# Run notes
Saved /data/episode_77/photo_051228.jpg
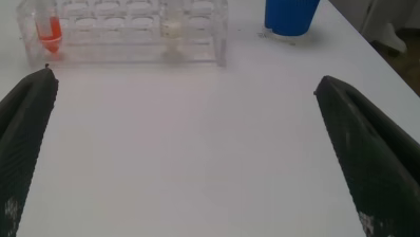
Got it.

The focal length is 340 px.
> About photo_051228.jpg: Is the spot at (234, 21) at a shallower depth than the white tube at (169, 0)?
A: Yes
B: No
B
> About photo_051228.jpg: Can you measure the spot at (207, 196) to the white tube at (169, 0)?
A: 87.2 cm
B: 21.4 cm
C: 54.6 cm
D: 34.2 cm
B
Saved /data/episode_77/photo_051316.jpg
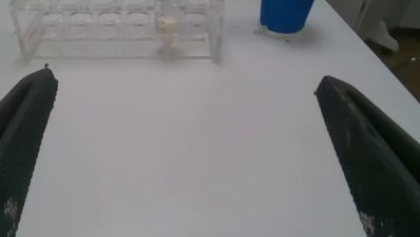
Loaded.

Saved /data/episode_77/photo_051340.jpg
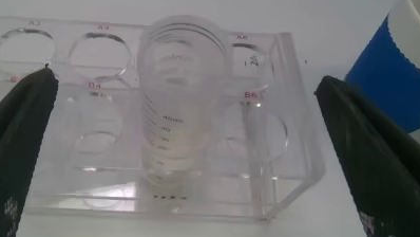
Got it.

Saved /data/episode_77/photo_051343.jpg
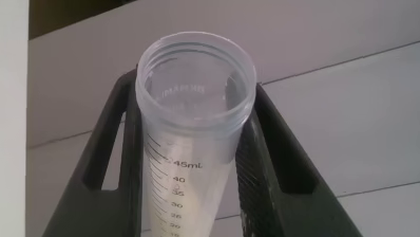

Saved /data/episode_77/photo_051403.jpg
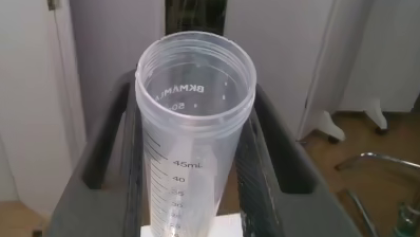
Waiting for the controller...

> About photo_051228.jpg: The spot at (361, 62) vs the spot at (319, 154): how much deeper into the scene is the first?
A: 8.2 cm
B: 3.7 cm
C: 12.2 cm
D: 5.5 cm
C
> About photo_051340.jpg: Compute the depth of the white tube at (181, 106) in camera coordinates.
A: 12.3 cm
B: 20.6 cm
A
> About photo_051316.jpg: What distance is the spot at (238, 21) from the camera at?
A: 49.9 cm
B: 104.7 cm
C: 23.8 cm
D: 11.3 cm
A
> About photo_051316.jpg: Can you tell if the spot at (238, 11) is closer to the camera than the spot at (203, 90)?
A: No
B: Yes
A
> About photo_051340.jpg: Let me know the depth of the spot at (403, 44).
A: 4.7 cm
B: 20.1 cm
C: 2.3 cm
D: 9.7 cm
B
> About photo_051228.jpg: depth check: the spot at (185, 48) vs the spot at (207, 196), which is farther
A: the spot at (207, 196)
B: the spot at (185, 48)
B
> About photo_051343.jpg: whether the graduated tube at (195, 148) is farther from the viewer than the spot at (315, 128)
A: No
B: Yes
A
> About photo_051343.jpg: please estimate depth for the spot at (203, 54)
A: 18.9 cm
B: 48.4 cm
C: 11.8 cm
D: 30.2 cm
C
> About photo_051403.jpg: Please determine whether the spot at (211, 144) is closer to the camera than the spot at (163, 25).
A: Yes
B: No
A
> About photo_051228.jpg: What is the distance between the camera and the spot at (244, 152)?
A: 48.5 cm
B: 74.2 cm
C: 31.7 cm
C
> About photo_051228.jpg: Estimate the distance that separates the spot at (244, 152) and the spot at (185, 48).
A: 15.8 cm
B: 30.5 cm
A
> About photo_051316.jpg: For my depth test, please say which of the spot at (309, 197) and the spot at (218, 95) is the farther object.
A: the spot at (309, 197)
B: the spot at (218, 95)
B
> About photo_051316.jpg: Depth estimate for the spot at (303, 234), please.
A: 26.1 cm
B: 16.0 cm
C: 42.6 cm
A
